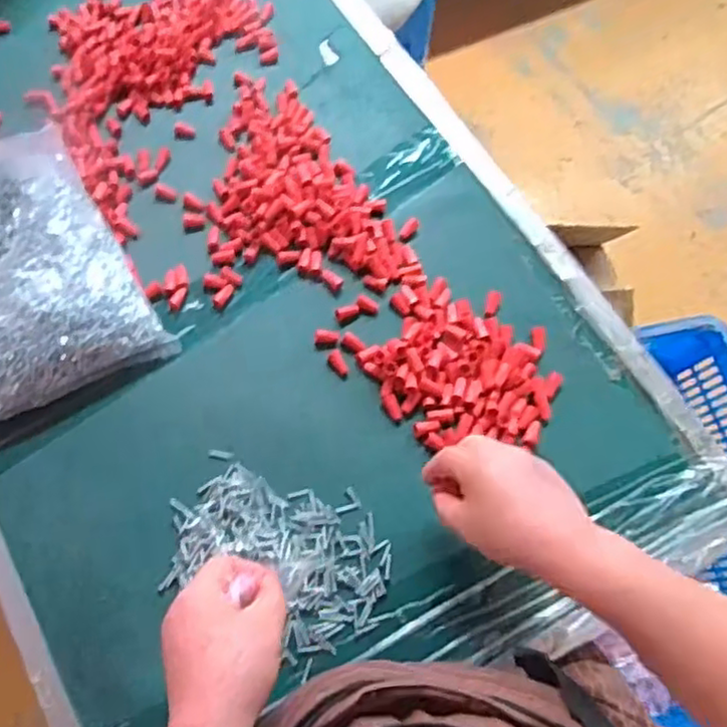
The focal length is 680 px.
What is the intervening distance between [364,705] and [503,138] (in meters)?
1.69

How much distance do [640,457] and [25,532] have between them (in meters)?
0.54

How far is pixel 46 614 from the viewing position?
0.51m

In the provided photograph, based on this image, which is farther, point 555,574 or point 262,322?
point 262,322

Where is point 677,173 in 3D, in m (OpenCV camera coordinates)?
(0.728, -0.463, 1.874)

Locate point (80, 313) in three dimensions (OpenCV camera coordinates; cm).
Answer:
(-24.9, -4.4, 55.3)

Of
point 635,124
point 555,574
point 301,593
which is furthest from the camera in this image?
point 635,124

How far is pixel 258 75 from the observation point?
2.450ft

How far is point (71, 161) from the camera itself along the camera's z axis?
0.64 meters

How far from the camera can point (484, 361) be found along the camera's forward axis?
0.65 m

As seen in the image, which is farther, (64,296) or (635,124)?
(635,124)

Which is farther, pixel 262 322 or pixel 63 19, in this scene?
pixel 63 19

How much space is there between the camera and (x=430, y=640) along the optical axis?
1.834ft

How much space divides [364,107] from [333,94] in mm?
37

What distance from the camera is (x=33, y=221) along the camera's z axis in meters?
0.57

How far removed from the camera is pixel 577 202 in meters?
1.84

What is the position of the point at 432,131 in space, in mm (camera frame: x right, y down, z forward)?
(61, -244, 750)

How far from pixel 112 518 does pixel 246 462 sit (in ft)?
0.41

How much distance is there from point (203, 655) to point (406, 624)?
0.739 feet

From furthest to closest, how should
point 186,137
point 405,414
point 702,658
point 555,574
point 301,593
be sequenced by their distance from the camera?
point 186,137 → point 405,414 → point 301,593 → point 555,574 → point 702,658

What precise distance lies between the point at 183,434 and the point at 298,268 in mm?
195

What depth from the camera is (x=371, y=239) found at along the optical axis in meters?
0.68

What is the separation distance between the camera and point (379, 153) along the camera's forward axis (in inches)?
28.61
